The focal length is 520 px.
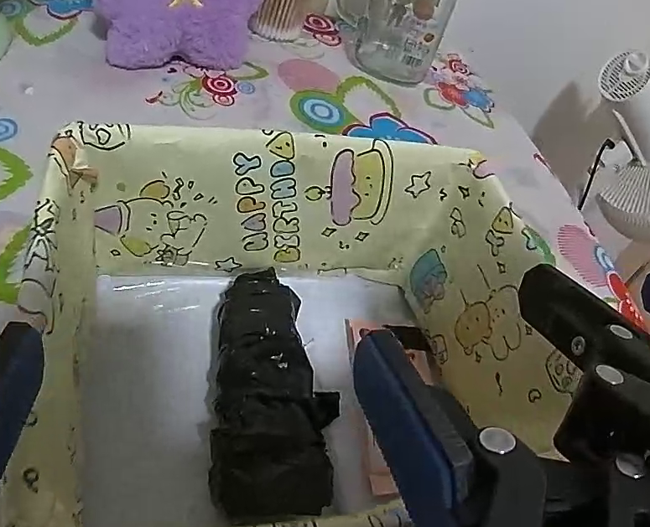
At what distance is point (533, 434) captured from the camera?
0.195 meters

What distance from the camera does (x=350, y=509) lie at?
21.0 cm

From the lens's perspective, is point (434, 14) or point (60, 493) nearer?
point (60, 493)

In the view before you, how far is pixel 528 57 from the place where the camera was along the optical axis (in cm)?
67.7

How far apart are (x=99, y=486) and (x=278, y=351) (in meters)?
0.094

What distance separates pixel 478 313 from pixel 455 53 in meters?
0.426

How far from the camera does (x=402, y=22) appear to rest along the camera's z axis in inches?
16.38

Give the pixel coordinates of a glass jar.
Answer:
(408, 4)

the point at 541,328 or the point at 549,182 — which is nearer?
the point at 541,328

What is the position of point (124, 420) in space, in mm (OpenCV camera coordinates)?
(-82, 69, 202)

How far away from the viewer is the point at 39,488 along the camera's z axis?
0.328 feet

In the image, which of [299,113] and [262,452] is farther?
[299,113]

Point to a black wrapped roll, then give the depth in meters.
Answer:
[265, 406], 0.196 meters

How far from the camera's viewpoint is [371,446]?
8.88 inches

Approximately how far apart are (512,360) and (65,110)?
31.8 cm

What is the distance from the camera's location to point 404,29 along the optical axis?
1.378ft

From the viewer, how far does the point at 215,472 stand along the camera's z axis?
0.603 ft

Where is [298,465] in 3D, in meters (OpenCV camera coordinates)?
(-0.007, 0.075, 0.183)

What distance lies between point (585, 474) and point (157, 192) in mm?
180

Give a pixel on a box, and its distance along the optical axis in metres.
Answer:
[273,147], 0.203 metres
